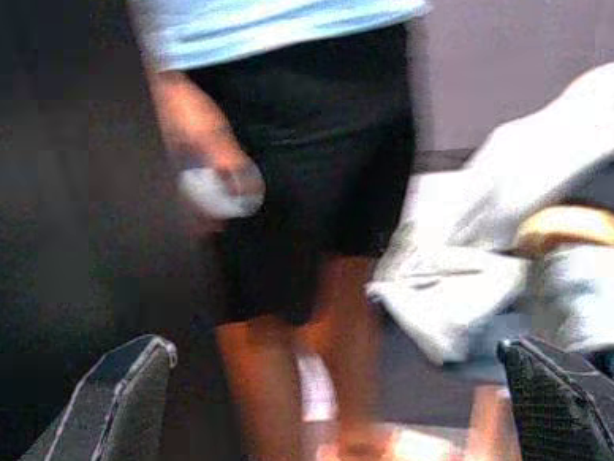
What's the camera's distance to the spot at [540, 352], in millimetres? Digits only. 101
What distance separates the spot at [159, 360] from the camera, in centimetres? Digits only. 10.3
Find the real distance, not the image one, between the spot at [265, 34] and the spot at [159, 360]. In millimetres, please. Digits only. 633
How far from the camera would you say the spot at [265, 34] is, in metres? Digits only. 0.694
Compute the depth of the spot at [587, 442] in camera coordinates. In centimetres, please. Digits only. 8.0
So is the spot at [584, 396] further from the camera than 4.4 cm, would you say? yes
